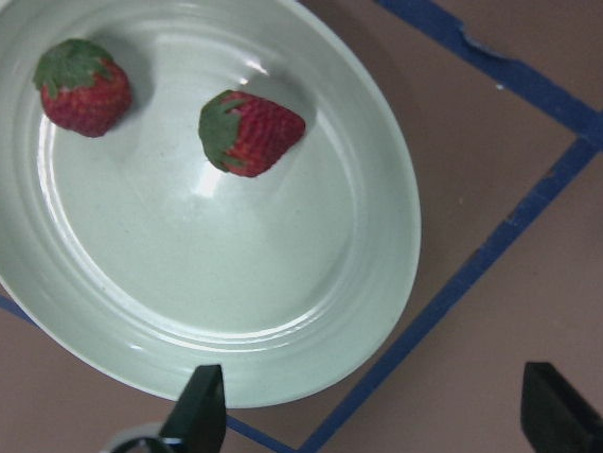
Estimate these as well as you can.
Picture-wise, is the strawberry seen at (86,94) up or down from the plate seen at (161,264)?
up

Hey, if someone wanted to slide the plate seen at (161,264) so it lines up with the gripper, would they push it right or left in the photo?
right

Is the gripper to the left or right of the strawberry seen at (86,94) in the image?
right

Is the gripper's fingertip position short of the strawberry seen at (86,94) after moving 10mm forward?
Yes.

